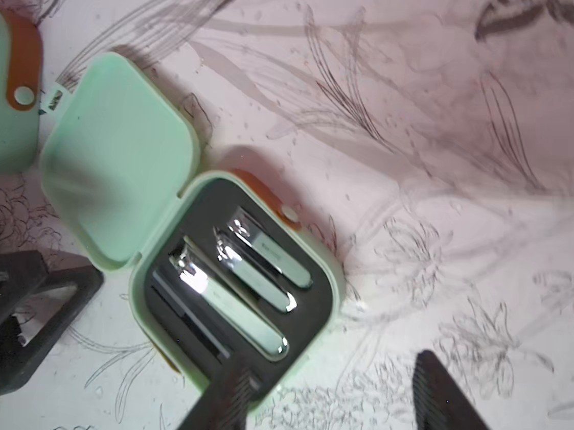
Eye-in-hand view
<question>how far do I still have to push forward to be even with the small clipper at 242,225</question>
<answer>10.2 cm.</answer>
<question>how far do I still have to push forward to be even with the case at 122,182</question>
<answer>14.0 cm.</answer>
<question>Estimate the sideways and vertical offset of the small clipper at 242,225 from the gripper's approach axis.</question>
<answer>5.3 cm left, then 2.4 cm down.</answer>
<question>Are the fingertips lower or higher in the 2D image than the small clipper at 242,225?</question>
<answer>Lower.</answer>
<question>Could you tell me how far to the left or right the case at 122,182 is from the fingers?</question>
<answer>14.1 cm left.</answer>
